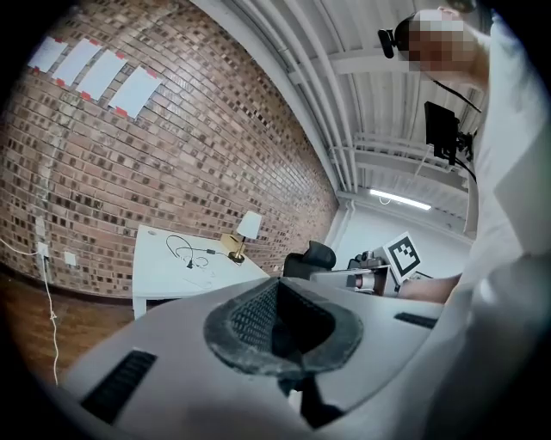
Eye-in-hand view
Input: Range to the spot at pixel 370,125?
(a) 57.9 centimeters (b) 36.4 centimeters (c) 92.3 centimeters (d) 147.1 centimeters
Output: d
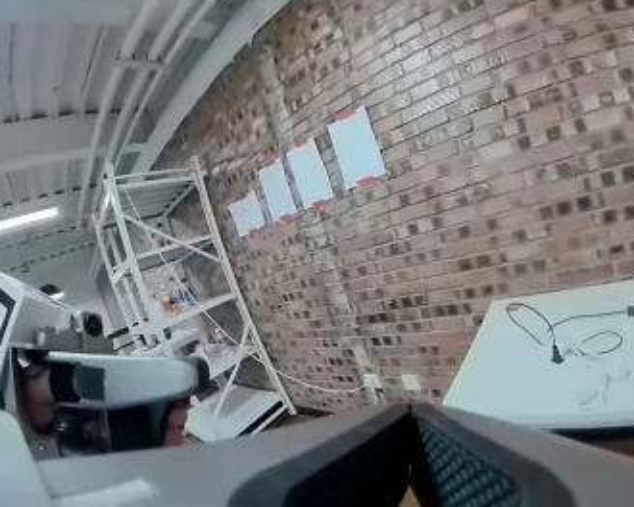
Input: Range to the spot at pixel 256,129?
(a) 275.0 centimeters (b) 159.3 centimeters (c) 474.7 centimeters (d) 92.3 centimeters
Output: b
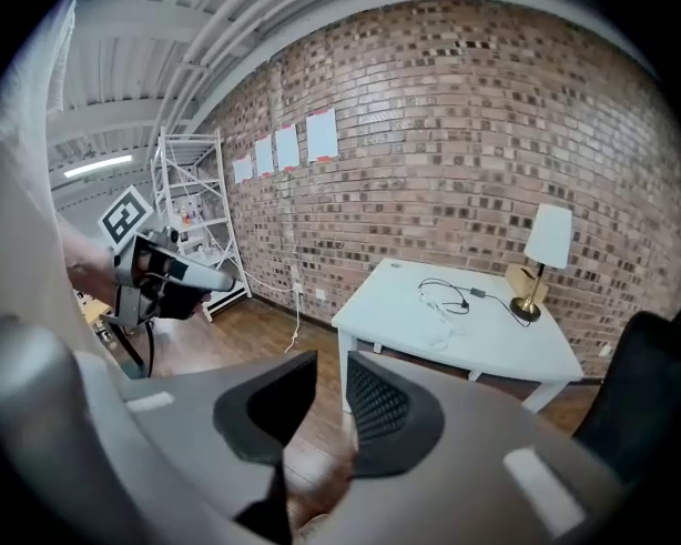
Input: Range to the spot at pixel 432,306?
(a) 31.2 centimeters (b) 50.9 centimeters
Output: b
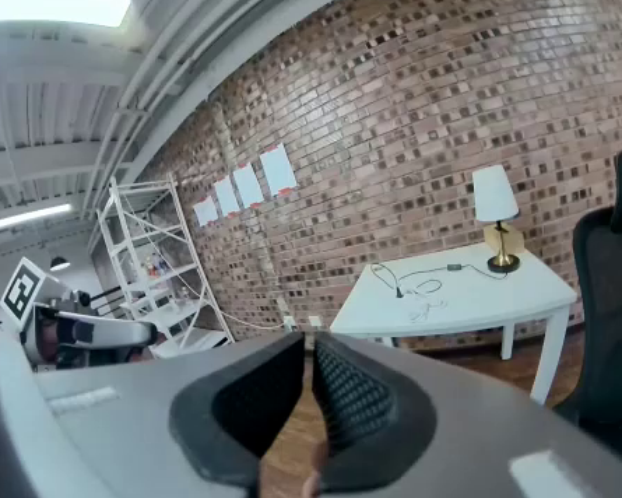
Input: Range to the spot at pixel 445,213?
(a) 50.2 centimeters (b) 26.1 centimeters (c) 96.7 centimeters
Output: c
